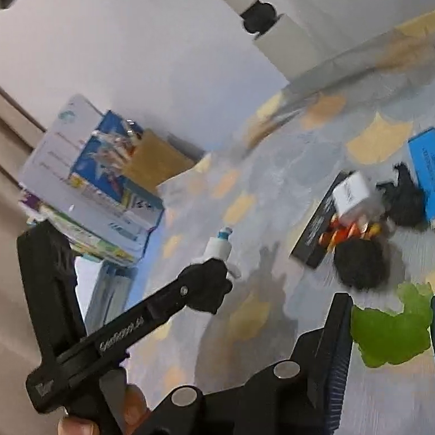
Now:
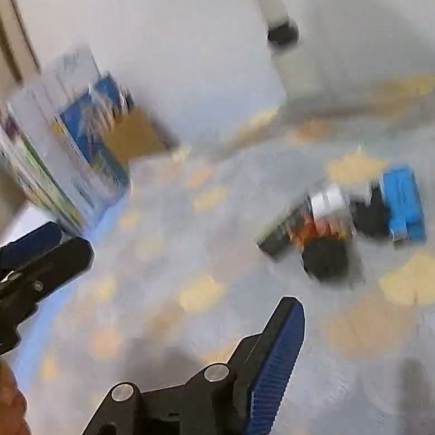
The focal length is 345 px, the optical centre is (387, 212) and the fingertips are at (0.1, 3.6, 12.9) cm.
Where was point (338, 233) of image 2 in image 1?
[369, 229]
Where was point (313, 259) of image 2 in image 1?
[347, 266]
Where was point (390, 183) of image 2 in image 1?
[417, 154]
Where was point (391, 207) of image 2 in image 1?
[424, 185]
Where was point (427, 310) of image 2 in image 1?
out of view
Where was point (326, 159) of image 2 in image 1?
[344, 138]
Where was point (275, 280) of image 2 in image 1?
[315, 290]
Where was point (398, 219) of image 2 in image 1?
[434, 199]
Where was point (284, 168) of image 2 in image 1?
[303, 157]
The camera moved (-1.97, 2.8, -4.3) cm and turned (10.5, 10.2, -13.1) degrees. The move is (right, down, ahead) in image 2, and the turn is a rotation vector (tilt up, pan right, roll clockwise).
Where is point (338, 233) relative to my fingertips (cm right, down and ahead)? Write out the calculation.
In image 1: (369, 229)
Lens distortion: small
With the camera's turn undone = (369, 229) rotated by (-10.5, -10.2, 13.1) degrees = (294, 283)
Shift in y = 283 − 233 = 50 px
Pixels from centre = 283 − 212 = 71 px
Depth = (focal length × move down − pixels from centre × move ahead) / shift = (345 × 2.8 − 71 × (-4.3)) / 50 = (966 − (-305.3)) / 50 = 1271.3 / 50 = 25.4 cm
Right of the camera = (x − centre x) × depth / focal length = (338 − 387) × 25.4 / 345 = -3.6 cm
Down from the camera = (y − centre y) × depth / focal length = (233 − 212) × 25.4 / 345 = 1.5 cm
From the fingertips = (right, down, depth) − fingertips = (-3.6, 1.5, 25.4) − (0.1, 3.6, 12.9) = (-3.7, -2.1, 12.5) cm
Is that point where the fingertips would close? no
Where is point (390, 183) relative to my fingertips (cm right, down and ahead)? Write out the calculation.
In image 1: (417, 154)
Lens distortion: small
With the camera's turn undone = (417, 154) rotated by (-10.5, -10.2, 13.1) degrees = (361, 219)
Shift in y = 219 − 183 = 36 px
Pixels from centre = 219 − 212 = 7 px
Depth = (focal length × move down − pixels from centre × move ahead) / shift = (345 × 2.8 − 7 × (-4.3)) / 36 = (966 − (-30.1)) / 36 = 996.1 / 36 = 27.7 cm
Right of the camera = (x − centre x) × depth / focal length = (390 − 387) × 27.7 / 345 = 0.2 cm
Down from the camera = (y − centre y) × depth / focal length = (183 − 212) × 27.7 / 345 = -2.3 cm
From the fingertips = (right, down, depth) − fingertips = (0.2, -2.3, 27.7) − (0.1, 3.6, 12.9) = (0.1, -5.9, 14.8) cm
Is that point where the fingertips would close? no
